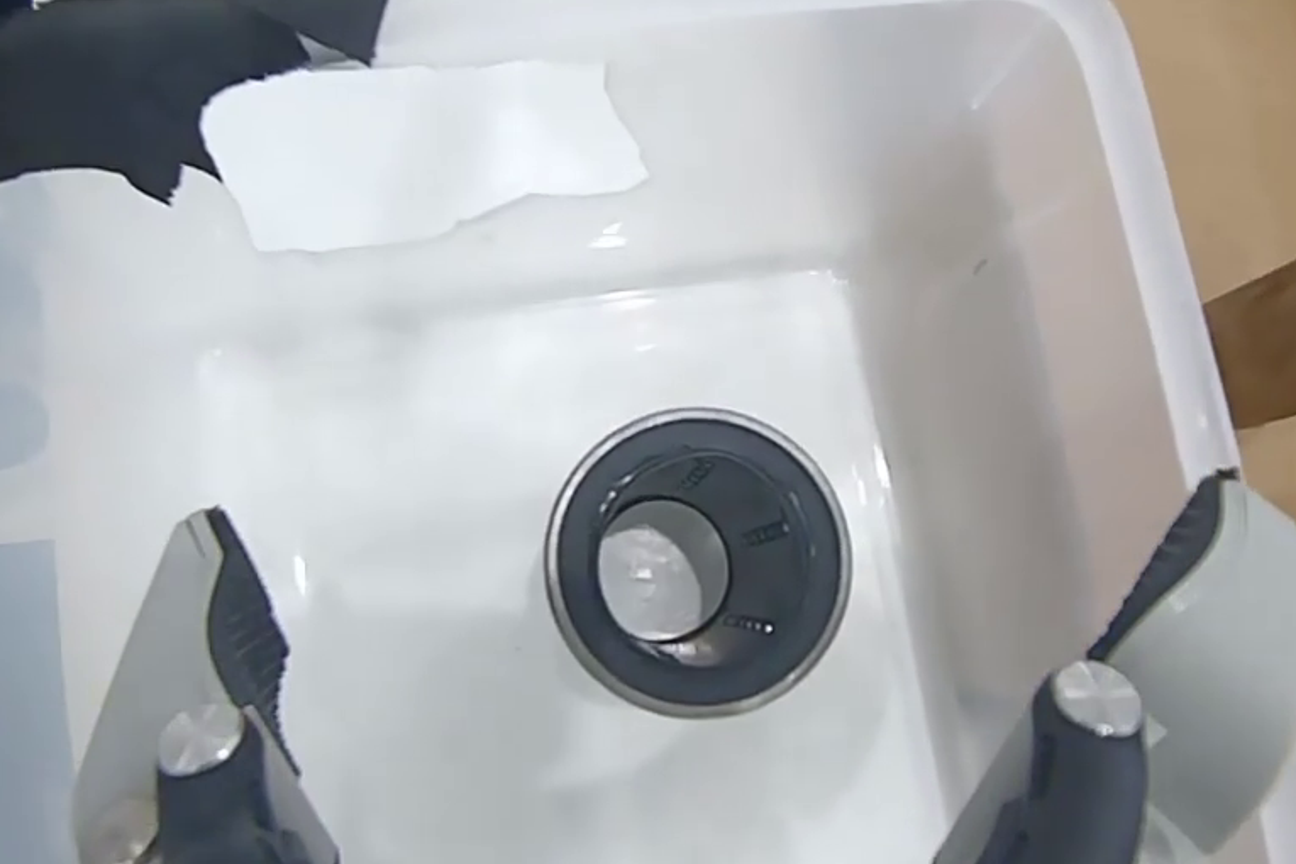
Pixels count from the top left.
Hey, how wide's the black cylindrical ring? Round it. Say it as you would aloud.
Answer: five centimetres
